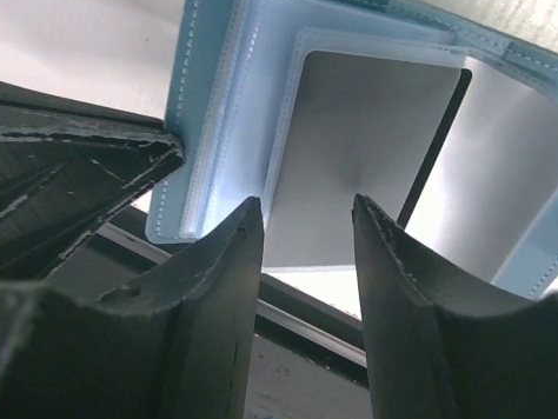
Query: Suppose someone pokes the pale grey-white card seen at x=364, y=139 so it slides right in the picture; does it go away from the centre or toward the centre of the frame?
Result: away from the centre
Query: If the camera were focused on the pale grey-white card seen at x=364, y=139, would switching to the dark rail seen at x=287, y=317 mean focusing farther away?
Result: yes
Query: If a banner gradually covered the image from the bottom up, which of the pale grey-white card seen at x=364, y=139 or the dark rail seen at x=287, y=317 would be hidden first?
Result: the dark rail
